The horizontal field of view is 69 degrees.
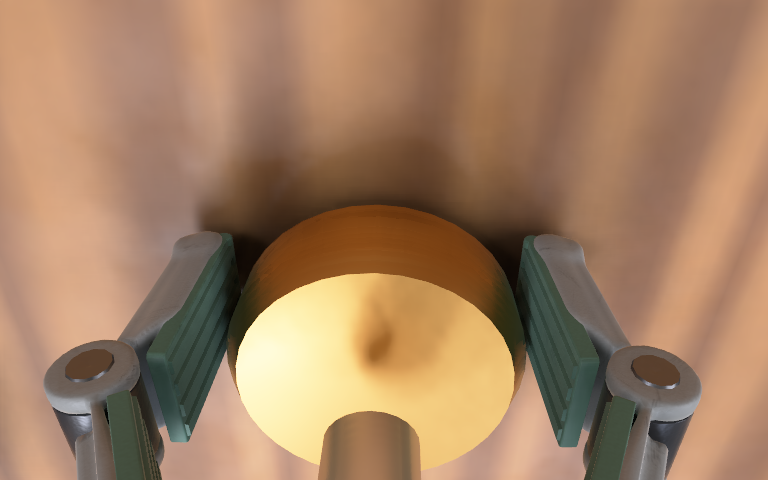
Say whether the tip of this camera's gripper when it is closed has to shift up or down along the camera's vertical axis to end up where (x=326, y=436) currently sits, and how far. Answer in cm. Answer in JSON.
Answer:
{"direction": "down", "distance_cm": 2.6}

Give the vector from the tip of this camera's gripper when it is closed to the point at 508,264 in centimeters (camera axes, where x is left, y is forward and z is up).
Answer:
(-3.4, 0.9, 0.7)

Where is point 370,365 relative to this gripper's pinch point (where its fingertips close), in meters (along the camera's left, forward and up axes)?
(0.001, -0.010, -0.015)

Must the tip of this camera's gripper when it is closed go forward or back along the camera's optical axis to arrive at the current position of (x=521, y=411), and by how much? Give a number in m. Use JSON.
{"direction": "forward", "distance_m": 0.037}

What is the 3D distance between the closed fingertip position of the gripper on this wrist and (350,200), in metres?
0.024

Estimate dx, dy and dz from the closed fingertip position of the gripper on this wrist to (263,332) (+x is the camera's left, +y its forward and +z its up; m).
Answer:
(0.025, -0.015, -0.007)

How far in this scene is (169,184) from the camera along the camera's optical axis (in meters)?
0.136

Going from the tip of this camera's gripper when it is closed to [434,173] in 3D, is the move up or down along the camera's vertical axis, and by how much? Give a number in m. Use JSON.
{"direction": "up", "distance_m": 0.029}

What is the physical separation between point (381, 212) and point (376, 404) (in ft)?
0.149

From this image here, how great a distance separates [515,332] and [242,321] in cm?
6.1

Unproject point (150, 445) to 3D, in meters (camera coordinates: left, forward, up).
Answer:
(0.042, 0.099, -0.037)

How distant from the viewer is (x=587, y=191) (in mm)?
134

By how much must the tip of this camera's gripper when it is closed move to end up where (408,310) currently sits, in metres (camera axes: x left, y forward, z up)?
(-0.007, -0.019, -0.002)

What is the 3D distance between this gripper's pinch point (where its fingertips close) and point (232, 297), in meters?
0.036

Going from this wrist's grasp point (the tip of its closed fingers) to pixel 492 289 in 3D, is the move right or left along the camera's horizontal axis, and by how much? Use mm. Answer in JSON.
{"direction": "right", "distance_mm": 25}

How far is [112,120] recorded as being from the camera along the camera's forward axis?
0.127 metres

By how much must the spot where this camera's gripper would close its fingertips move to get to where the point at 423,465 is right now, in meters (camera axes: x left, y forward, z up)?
(-0.012, 0.007, -0.045)

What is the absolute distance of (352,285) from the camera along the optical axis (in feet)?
0.374

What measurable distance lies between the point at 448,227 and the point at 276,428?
0.065 meters

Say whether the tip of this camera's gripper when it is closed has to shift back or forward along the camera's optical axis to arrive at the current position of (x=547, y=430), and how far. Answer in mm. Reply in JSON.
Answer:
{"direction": "forward", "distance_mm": 41}
